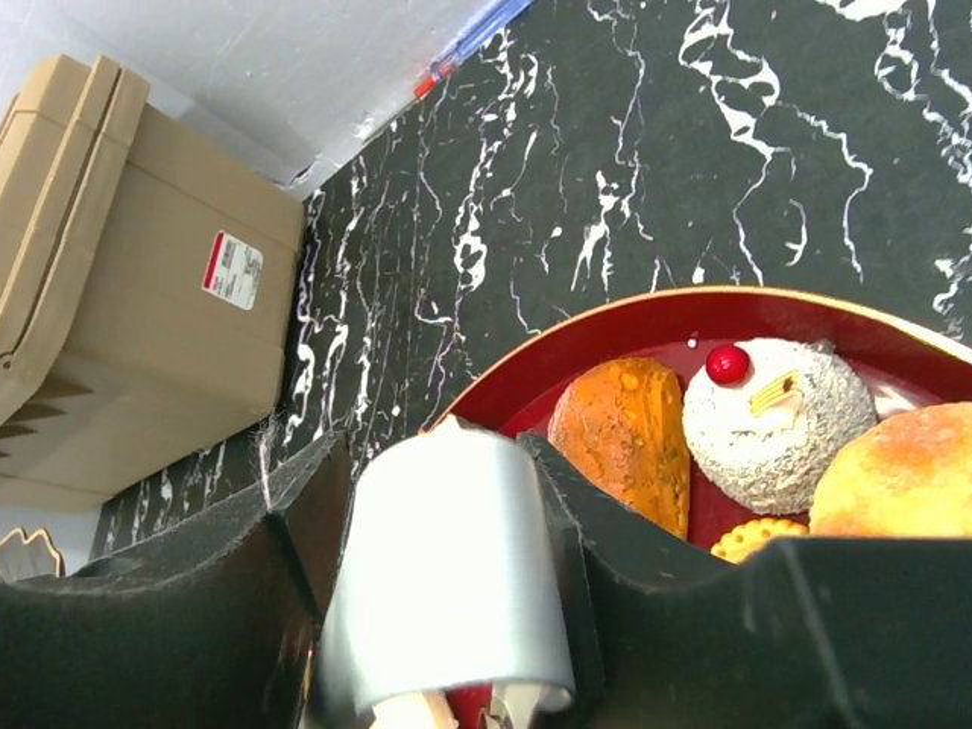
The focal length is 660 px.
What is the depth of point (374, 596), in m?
0.091
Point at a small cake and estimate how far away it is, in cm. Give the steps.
Pixel: (779, 403)
Endpoints: (716, 484), (824, 348)
Span in pixels = sqrt((824 - 716)**2 + (484 - 348)**2) = 174 px
Real span ~ 5.2 cm
Depth = focal length * real span / span in pixels = 660 * 5.2 / 174 = 19.7 cm
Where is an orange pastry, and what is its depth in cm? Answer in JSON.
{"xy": [959, 471], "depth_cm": 15.0}
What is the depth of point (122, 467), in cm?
58.4
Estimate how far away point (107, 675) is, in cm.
5.2
